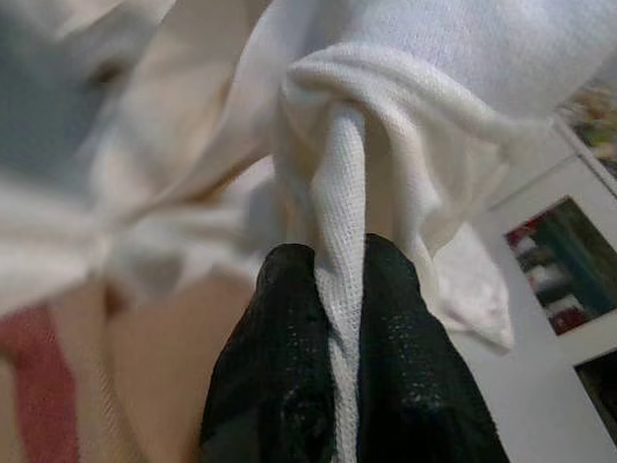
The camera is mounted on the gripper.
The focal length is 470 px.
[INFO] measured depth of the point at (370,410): 6 cm.
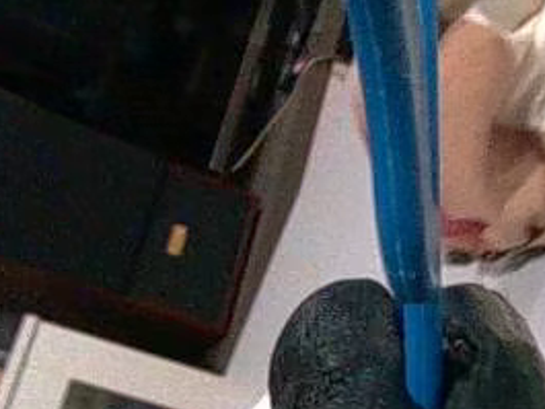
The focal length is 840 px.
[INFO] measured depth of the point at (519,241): 30 cm.
